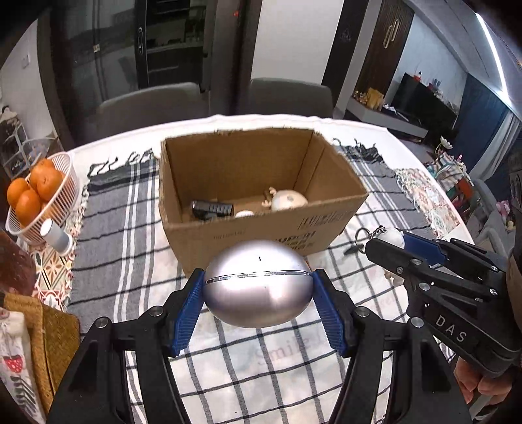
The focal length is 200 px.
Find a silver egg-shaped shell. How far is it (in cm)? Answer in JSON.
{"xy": [258, 283], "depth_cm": 9.7}
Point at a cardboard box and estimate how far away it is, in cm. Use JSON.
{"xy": [229, 167], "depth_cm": 30.3}
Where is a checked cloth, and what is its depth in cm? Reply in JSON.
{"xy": [283, 374], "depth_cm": 21.6}
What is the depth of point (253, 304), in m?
0.095
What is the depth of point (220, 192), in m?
0.343
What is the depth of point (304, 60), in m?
1.095
